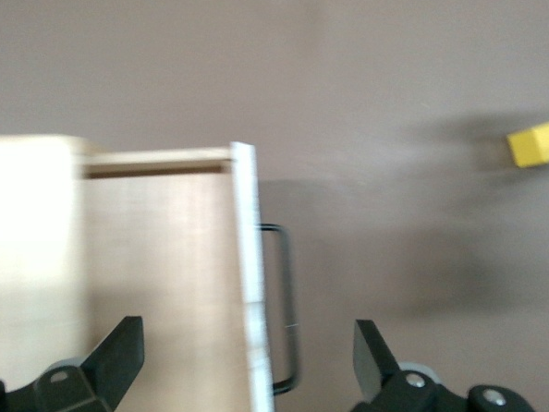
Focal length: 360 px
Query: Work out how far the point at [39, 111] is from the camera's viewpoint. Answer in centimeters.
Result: 47.7 cm.
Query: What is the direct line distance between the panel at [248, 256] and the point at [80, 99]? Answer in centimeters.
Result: 36.7 cm.
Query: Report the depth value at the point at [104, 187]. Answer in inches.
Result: 12.7 in.
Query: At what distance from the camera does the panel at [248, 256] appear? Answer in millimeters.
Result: 281 mm.
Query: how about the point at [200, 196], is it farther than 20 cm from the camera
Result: Yes.
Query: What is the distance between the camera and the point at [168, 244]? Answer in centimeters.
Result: 32.3 cm.
